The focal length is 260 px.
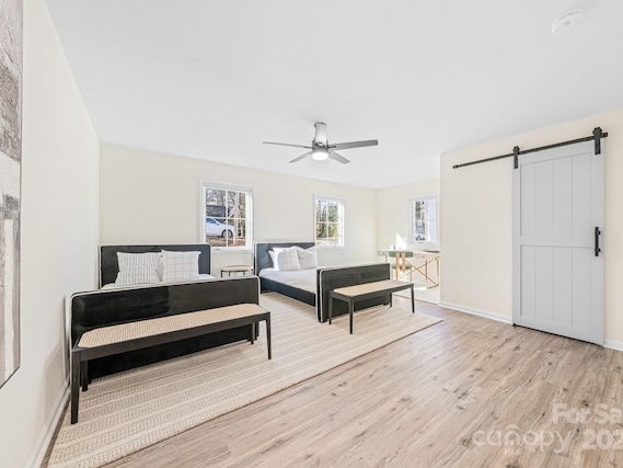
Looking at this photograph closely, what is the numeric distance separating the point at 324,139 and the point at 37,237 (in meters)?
2.60

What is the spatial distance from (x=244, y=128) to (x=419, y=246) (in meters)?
4.88

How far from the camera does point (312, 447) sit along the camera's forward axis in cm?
144

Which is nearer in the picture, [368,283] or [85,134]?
[85,134]

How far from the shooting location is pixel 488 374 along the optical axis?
2170 mm

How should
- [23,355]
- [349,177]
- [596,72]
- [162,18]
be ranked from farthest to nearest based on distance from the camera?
1. [349,177]
2. [596,72]
3. [162,18]
4. [23,355]

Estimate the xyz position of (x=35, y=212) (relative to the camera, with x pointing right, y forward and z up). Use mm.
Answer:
(-1408, 1371, 112)

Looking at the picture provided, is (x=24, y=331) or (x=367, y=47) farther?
(x=367, y=47)

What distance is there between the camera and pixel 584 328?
9.19ft

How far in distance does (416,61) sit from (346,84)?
23.0 inches

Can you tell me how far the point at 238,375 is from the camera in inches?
84.0

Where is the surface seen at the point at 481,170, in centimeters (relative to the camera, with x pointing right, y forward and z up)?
(241, 370, 90)

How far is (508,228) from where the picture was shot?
3425 millimetres

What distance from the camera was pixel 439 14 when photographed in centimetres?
157

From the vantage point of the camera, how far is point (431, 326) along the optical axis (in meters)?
3.28

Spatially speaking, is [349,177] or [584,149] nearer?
[584,149]

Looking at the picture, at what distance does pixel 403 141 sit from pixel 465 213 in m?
1.41

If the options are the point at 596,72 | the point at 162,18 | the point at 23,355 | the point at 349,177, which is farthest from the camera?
the point at 349,177

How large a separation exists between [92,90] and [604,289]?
5.46 metres

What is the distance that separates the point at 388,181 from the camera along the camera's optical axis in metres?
6.32

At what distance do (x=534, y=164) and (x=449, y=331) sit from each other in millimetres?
2265

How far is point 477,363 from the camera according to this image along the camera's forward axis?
236 centimetres

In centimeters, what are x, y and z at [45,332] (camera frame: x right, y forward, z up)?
(-150, 152, -56)
